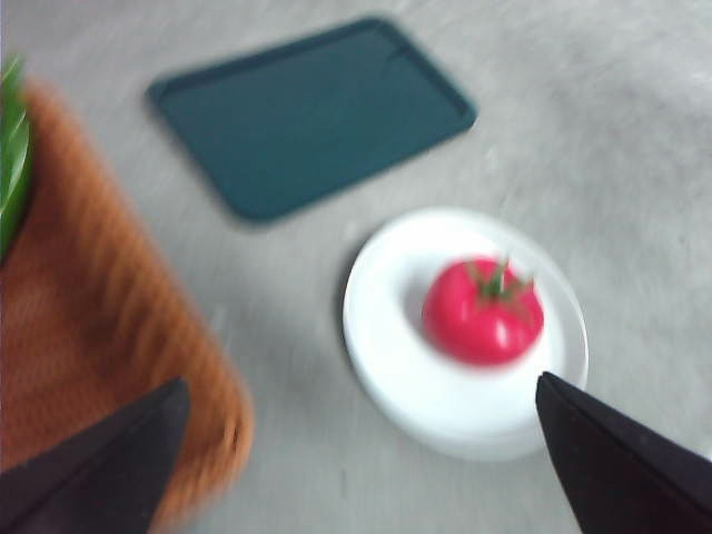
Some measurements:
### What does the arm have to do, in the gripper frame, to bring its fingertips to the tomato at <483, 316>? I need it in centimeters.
It's 7.3 cm right, 6.8 cm down and 18.1 cm forward in the gripper's frame.

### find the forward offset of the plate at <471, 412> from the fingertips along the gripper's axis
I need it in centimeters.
I'd say 18.9 cm.

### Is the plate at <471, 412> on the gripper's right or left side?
Right, no doubt.

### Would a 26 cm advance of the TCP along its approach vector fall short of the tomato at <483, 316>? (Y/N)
N

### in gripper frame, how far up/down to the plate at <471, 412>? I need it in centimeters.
The TCP, moving up or down in gripper coordinates to center on the plate at <471, 412>, needs to go 14.6 cm down.

